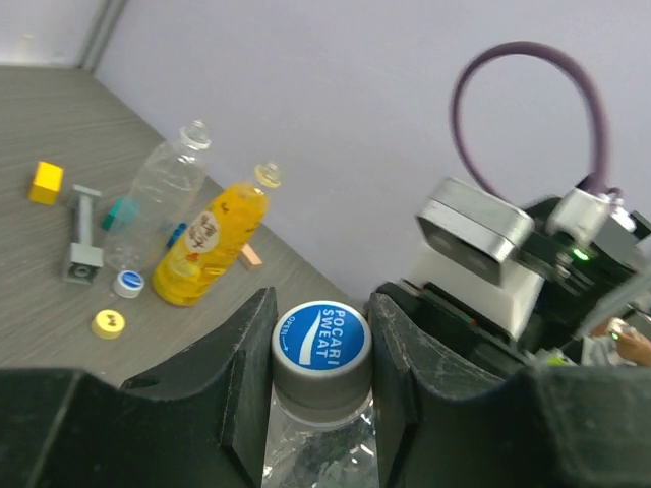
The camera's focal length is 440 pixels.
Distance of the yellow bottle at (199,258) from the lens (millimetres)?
about 509 millimetres

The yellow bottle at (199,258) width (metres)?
about 0.061 metres

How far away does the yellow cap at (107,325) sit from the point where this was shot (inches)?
about 17.9 inches

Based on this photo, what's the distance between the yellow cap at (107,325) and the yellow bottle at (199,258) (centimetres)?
about 11.9 centimetres

